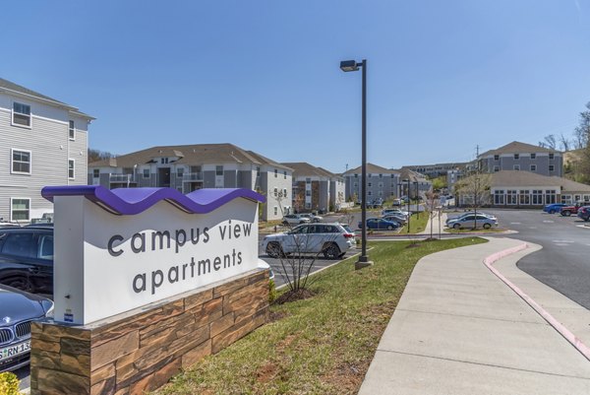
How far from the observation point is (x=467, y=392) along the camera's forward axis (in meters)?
3.42

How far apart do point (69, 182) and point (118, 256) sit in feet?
102

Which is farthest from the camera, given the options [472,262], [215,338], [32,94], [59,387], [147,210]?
[32,94]

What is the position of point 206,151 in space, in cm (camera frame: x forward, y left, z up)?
(5444, 1282, 673)

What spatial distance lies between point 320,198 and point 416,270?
2526 inches

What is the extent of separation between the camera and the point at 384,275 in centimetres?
937

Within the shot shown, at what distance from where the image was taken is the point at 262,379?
11.8 feet

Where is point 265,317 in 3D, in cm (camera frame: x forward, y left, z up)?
(567, 46, -182)

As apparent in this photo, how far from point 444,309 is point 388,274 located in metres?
3.24

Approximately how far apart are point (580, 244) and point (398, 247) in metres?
9.90

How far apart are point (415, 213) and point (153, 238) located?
2432 inches

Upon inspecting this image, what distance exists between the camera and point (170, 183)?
54.5 metres

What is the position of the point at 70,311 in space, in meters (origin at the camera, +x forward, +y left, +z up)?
(3.05, 1.83, -0.93)

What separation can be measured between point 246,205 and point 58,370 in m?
3.12

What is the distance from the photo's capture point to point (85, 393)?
2908mm

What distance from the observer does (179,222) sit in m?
4.15

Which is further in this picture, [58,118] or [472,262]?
[58,118]

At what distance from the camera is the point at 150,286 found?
12.2 ft

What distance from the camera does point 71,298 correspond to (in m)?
3.05

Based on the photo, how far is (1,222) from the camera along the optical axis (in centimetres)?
1958

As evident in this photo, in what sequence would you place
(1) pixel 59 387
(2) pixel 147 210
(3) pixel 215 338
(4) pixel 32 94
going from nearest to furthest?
1. (1) pixel 59 387
2. (2) pixel 147 210
3. (3) pixel 215 338
4. (4) pixel 32 94

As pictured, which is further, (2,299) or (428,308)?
(428,308)

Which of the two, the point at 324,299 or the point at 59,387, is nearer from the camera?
the point at 59,387
